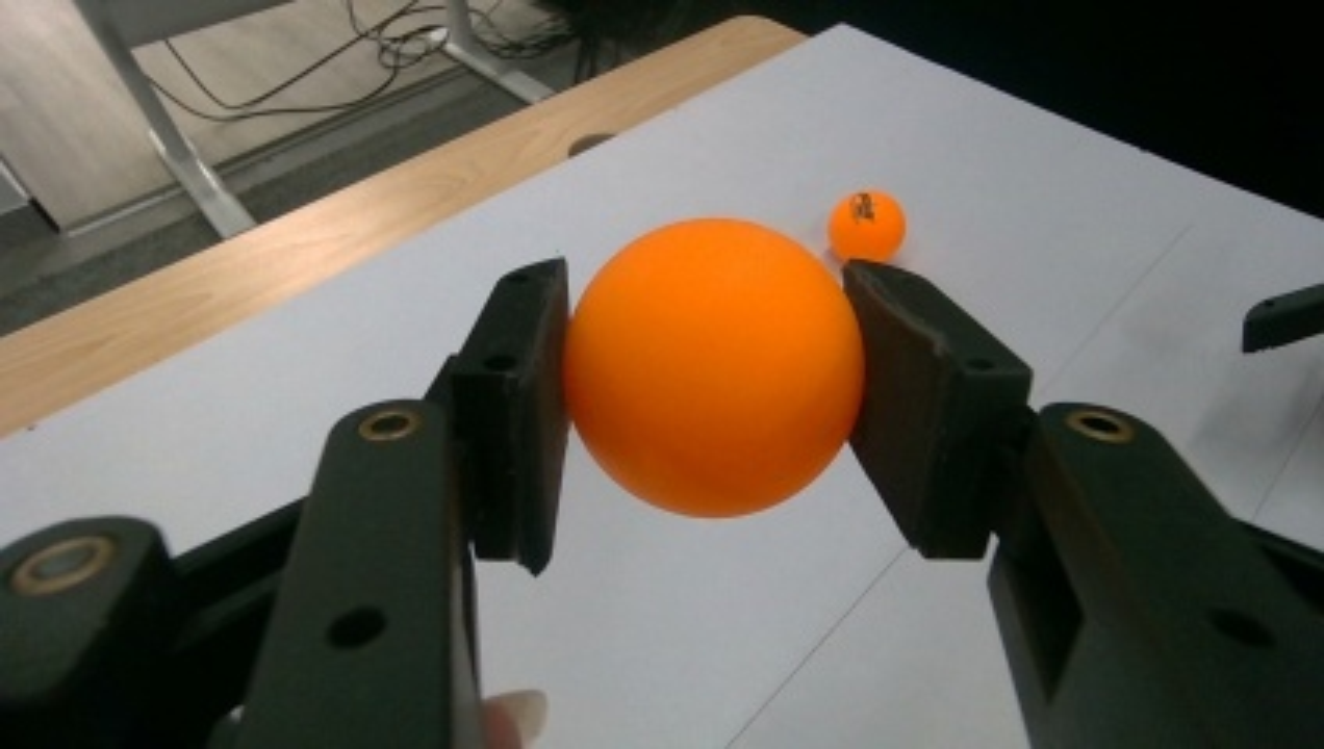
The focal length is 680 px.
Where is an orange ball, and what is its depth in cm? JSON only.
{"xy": [713, 351], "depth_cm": 8.9}
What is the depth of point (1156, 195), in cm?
42.3
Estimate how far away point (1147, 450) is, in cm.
7.2
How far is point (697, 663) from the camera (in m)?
0.240
